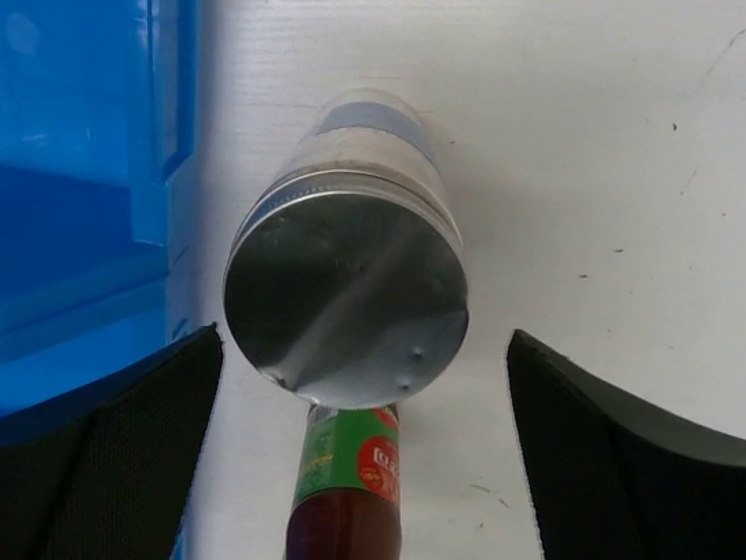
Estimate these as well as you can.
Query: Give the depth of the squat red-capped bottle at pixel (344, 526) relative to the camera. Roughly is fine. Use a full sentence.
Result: From the viewpoint of this photo, the squat red-capped bottle at pixel (344, 526) is 23 cm away.
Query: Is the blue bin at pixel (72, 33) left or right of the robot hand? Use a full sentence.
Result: To center on the blue bin at pixel (72, 33), the arm must translate left.
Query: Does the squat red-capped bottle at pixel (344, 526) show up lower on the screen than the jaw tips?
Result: Yes.
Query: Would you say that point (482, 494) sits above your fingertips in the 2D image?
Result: No.
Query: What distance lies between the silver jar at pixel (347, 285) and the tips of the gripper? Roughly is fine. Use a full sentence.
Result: The silver jar at pixel (347, 285) is located 3 cm from the end effector's fingertips.
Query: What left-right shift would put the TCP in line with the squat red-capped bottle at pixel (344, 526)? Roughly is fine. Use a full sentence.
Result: Measured left/right from the fingertips, the squat red-capped bottle at pixel (344, 526) sits 1 cm to the left.
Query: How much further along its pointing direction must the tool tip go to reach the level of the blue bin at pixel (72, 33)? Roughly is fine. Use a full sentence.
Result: In the pointing direction, the distance still to close between the jaws and the blue bin at pixel (72, 33) is 14 cm.
